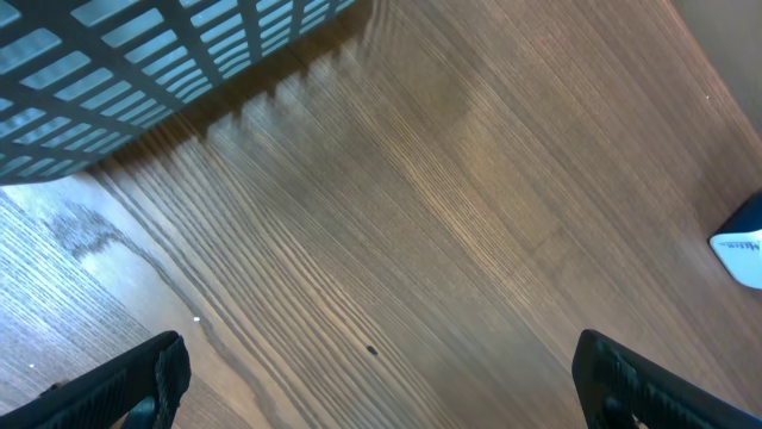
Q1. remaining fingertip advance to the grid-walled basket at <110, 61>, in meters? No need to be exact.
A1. ~0.12 meters

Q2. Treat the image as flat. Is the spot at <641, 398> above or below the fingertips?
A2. below

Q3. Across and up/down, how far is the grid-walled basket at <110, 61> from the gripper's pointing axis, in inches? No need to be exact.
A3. left by 5 inches; up by 2 inches

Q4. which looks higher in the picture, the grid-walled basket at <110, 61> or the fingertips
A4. the grid-walled basket at <110, 61>

